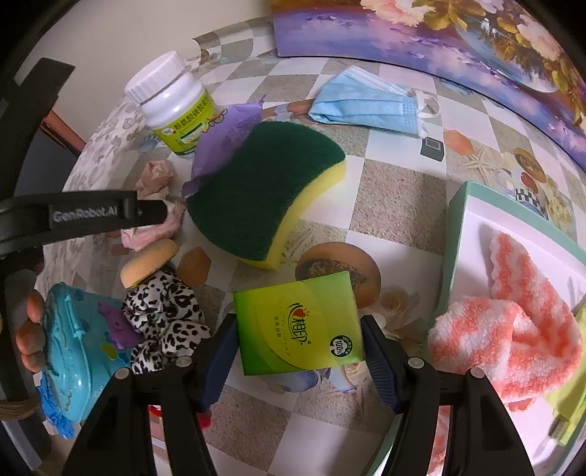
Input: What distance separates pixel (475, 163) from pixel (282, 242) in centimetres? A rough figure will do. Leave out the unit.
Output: 17
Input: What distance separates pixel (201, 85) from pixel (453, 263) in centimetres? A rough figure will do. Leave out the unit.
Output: 21
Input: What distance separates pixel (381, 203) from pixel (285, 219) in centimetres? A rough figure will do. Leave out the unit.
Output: 7
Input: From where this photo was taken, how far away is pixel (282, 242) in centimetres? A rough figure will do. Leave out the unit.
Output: 13
